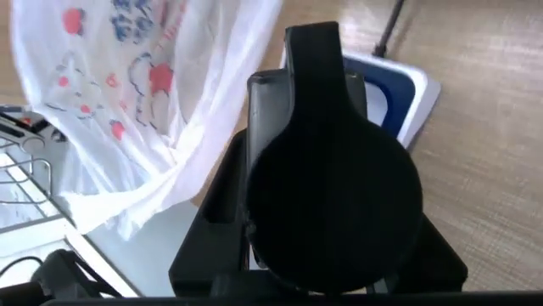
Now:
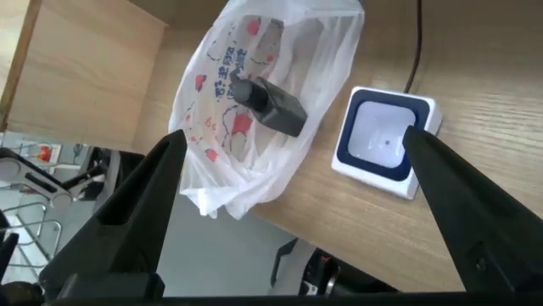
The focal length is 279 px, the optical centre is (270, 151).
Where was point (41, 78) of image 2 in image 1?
out of view
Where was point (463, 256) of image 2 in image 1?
on the gripper
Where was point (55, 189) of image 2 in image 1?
[22, 134]
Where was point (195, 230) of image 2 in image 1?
hidden
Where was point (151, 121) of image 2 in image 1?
hidden
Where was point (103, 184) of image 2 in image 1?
hidden
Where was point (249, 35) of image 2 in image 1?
out of view
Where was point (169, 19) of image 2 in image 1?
out of view
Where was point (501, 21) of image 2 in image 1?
out of view
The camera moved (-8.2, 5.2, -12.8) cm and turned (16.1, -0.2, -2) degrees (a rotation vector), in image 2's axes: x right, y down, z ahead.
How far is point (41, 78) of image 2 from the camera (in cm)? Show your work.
In image 1: out of view, so can't triangulate
Depth by eye ≈ 53.3 cm
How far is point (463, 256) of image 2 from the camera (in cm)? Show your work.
In image 1: it moves with the camera, so can't triangulate
Depth by eye ≈ 8.3 cm
